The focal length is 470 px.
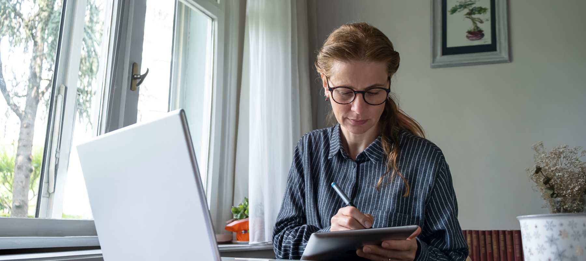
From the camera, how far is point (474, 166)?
100 inches

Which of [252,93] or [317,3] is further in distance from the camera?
[317,3]

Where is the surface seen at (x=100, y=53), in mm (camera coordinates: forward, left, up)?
(1682, 695, 277)

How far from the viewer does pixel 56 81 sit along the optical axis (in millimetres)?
1503

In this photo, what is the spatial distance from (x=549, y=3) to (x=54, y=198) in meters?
2.60

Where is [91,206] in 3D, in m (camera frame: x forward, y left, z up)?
(0.68, 0.30, -0.11)

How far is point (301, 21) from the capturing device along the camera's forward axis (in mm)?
2607

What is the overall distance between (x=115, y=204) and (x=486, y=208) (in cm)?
227

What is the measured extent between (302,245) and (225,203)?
4.16 ft

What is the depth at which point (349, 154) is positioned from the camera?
53.2 inches

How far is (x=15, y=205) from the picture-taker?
136cm

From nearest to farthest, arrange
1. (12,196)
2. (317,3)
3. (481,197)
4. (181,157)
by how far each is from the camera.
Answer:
(181,157), (12,196), (481,197), (317,3)

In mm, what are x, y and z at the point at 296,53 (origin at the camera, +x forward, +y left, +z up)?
(2465, -18, 406)

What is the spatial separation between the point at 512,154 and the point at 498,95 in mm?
336

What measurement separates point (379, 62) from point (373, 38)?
0.08 meters

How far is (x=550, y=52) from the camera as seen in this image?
2539mm

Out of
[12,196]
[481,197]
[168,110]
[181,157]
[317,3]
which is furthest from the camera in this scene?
[317,3]

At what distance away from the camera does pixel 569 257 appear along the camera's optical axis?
1.89m

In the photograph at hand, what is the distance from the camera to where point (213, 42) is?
7.87 feet

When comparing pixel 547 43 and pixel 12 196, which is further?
pixel 547 43

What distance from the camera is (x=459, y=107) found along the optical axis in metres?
2.63

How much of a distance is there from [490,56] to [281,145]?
1.31 m

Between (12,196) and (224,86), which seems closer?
(12,196)
